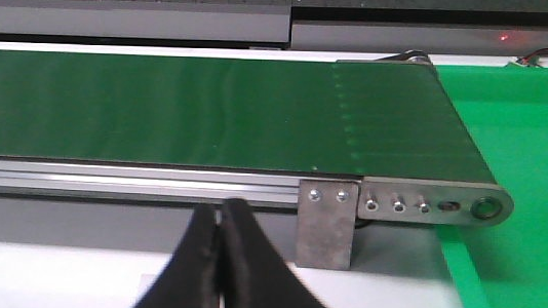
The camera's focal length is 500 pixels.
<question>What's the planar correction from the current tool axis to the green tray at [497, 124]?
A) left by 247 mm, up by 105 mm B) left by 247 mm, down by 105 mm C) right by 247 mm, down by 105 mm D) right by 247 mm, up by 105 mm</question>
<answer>C</answer>
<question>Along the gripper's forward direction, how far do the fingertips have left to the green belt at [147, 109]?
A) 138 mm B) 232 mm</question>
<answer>B</answer>
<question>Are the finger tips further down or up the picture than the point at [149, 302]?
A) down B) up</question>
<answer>B</answer>
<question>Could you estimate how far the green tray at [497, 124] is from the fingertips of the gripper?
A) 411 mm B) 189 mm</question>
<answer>A</answer>
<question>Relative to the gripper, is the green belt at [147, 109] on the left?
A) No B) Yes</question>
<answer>B</answer>
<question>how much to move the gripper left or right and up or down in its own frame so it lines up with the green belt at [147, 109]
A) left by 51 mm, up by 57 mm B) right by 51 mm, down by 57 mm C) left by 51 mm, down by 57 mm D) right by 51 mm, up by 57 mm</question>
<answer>C</answer>
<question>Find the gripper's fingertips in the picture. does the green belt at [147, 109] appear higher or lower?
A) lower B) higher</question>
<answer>B</answer>
